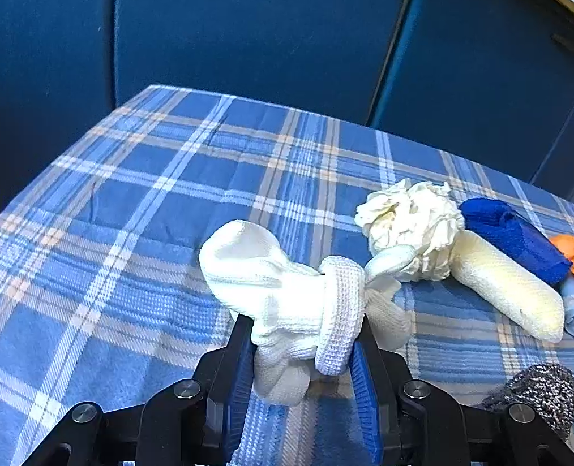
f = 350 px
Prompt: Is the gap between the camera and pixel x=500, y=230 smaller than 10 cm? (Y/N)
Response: N

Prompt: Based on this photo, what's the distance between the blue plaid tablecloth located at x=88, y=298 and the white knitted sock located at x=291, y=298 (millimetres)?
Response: Around 105 mm

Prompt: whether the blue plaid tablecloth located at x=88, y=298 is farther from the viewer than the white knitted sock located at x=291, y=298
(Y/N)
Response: Y

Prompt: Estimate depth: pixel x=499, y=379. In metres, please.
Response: Around 0.145 m

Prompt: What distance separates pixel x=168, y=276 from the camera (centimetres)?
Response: Around 16.4 cm

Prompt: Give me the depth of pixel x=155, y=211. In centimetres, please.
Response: Around 19.5 cm

